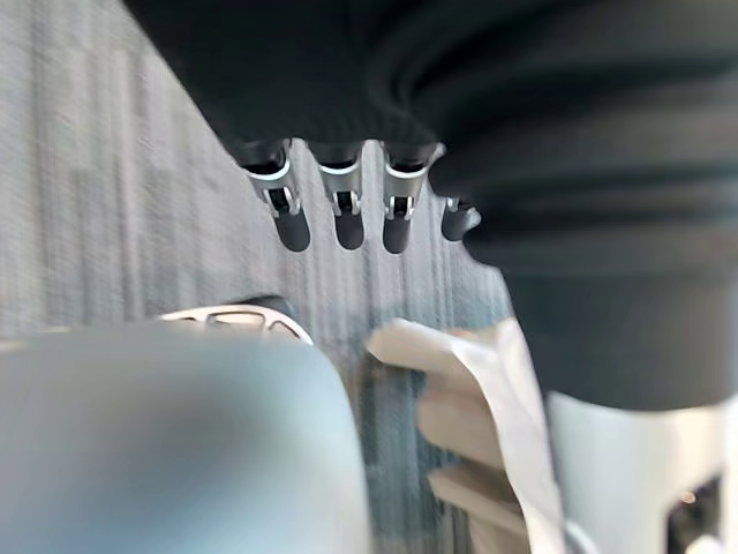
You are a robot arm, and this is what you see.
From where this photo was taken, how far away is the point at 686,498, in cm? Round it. Roughly 7 cm
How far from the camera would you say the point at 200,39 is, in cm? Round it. Roughly 6 cm
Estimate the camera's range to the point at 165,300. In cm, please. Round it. Roughly 57 cm
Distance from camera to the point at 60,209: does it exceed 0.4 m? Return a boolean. True
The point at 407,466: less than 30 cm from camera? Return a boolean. False
